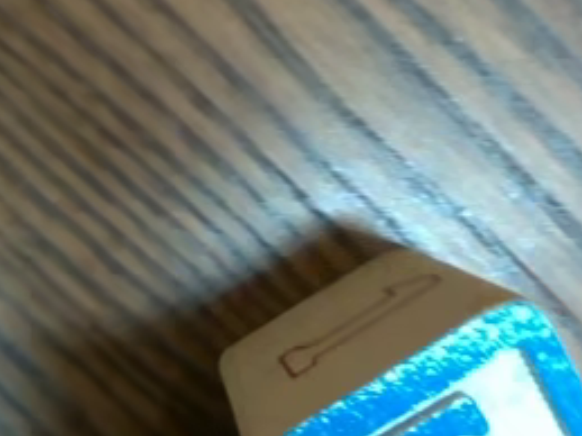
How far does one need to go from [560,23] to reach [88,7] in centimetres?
5.9

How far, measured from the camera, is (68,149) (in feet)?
0.288

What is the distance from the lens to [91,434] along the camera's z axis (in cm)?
9.2

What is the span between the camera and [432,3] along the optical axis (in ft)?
0.310

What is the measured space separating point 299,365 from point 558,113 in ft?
0.155

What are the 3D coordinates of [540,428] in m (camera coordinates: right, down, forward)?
(0.024, 0.021, 0.076)

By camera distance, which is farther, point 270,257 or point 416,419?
point 270,257

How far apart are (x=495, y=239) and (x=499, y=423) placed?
1.20 inches

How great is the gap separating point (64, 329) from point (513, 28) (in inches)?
2.67

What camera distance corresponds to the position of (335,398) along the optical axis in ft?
0.238

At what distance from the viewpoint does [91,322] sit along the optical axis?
0.090 meters

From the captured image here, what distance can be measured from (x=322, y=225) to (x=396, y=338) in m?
0.022

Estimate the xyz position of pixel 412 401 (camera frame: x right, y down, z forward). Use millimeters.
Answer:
(12, 18, 73)

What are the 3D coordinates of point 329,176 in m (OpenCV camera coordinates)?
(0.004, -0.005, 0.094)

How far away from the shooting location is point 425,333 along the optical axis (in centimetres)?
7.5

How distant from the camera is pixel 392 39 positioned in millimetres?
94

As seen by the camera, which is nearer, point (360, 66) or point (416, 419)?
point (416, 419)

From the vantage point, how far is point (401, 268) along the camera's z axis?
9.0 centimetres

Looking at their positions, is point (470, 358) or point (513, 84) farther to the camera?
point (513, 84)

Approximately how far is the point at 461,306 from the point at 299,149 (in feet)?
0.095

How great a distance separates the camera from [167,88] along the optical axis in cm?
8.9
